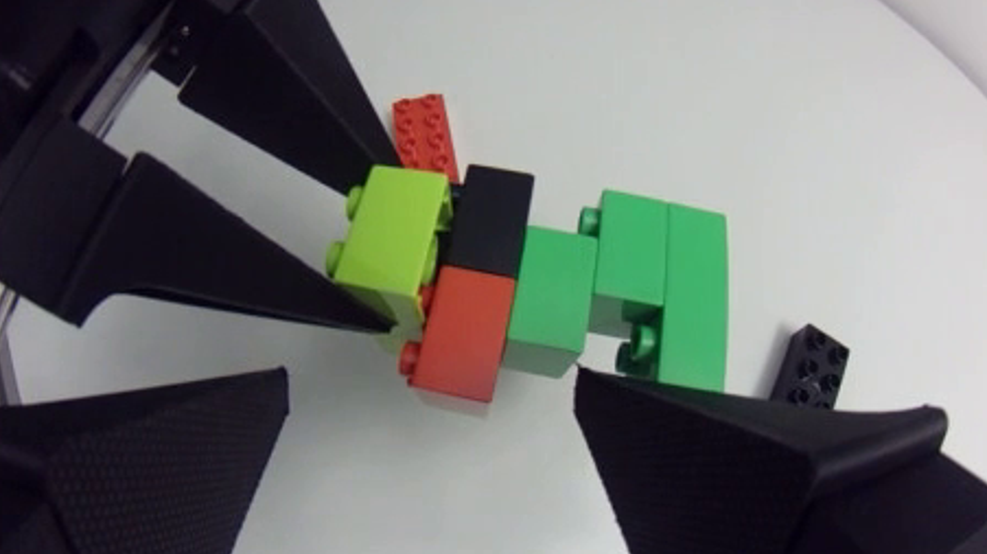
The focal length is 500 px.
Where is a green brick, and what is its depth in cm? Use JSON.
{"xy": [548, 329], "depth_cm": 11.4}
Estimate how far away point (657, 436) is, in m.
0.075
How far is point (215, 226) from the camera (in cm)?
8.3
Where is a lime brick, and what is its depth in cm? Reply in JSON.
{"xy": [381, 263], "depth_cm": 10.7}
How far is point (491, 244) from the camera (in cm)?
12.3
